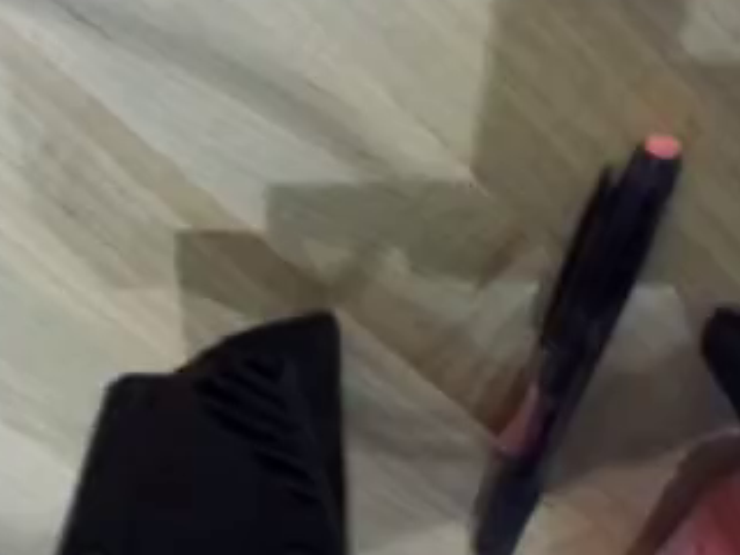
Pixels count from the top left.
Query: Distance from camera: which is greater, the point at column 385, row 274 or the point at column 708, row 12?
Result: Depth comparison of the point at column 385, row 274 and the point at column 708, row 12: the farther is the point at column 385, row 274.
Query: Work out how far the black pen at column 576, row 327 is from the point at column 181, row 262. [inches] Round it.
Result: Measured in 3D, the distance from the black pen at column 576, row 327 to the point at column 181, row 262 is 4 inches.
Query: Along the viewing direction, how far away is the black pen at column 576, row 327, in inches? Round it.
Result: The range from the camera to the black pen at column 576, row 327 is 8 inches.
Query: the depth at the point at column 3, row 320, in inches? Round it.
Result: The range from the camera to the point at column 3, row 320 is 8 inches.
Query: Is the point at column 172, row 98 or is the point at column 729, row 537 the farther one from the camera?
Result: Given the point at column 172, row 98 and the point at column 729, row 537, the farther one from the lens is the point at column 729, row 537.
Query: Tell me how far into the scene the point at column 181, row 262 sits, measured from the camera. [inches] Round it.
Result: From the viewpoint of this photo, the point at column 181, row 262 is 8 inches away.
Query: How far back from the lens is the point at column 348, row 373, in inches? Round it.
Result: In camera coordinates, the point at column 348, row 373 has a depth of 9 inches.
